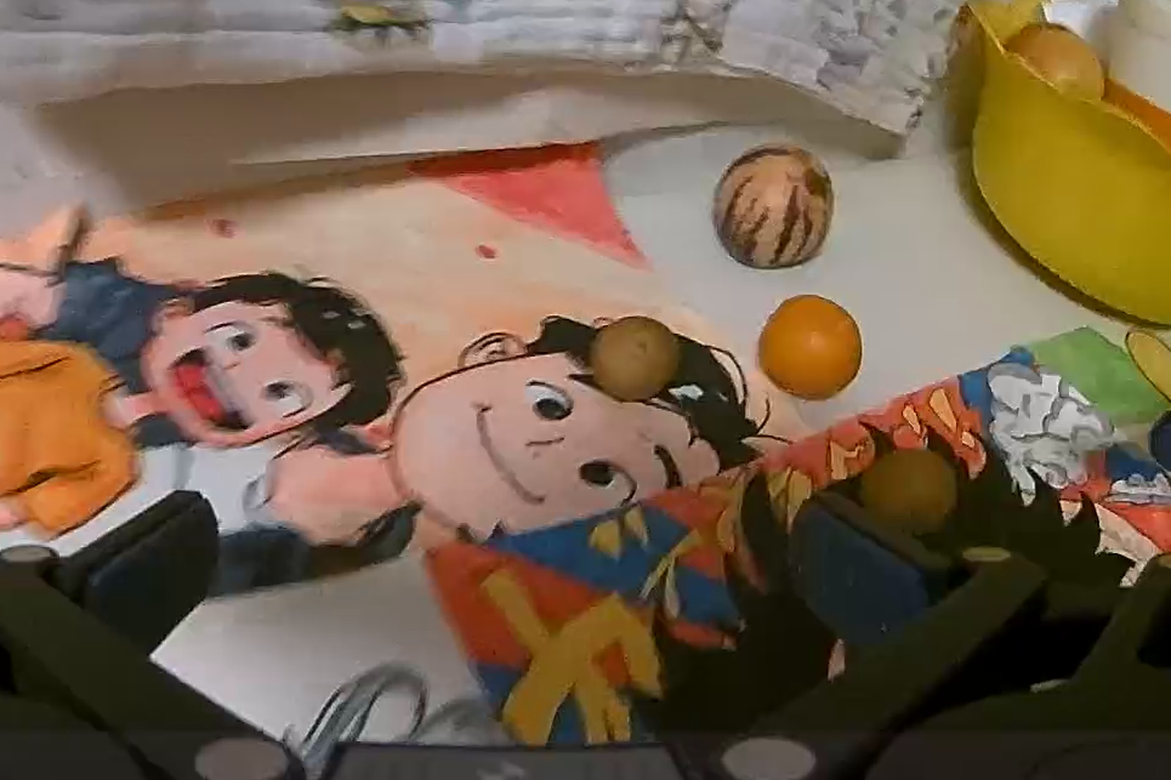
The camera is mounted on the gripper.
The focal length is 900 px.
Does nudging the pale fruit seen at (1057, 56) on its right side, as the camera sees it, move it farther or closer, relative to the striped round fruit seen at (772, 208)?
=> closer
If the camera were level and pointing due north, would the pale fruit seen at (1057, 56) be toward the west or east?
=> east
